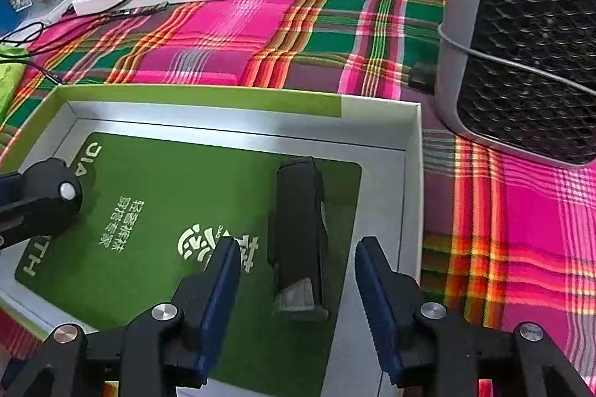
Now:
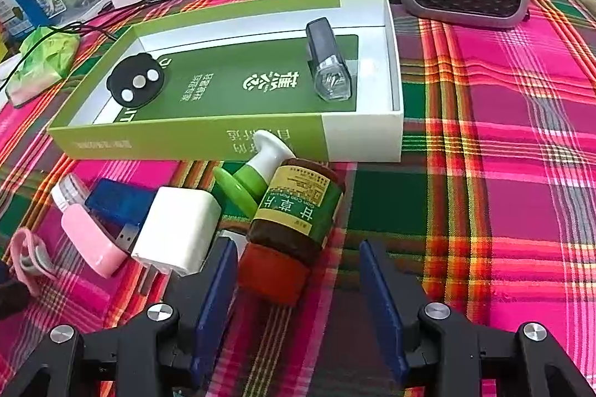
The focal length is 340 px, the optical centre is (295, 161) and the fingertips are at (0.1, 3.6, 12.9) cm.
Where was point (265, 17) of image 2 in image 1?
[229, 112]
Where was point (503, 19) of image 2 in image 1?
[576, 167]
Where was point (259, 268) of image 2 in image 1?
out of view
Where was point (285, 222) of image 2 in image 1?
out of view
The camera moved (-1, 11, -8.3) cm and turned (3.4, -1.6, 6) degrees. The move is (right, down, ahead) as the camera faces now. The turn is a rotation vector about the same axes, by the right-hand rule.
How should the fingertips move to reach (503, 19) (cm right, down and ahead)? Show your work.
Same point in image 1: (576, 167)
Lens distortion: too large to triangulate
Estimated depth ≈ 22.1 cm
Right of the camera ≈ 16.9 cm
Down from the camera ≈ -11.6 cm
From the fingertips = (right, down, depth) - fingertips = (16.9, -11.6, 22.1) - (0.1, 3.6, 12.9) = (16.8, -15.2, 9.2) cm
Between the fingers? no
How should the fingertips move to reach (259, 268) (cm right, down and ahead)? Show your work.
Same point in image 1: out of view, so can't triangulate
Estimated depth ≈ 12.1 cm
Right of the camera ≈ -1.4 cm
Down from the camera ≈ 3.9 cm
From the fingertips = (right, down, depth) - fingertips = (-1.4, 3.9, 12.1) - (0.1, 3.6, 12.9) = (-1.5, 0.3, -0.8) cm
Between the fingers? yes
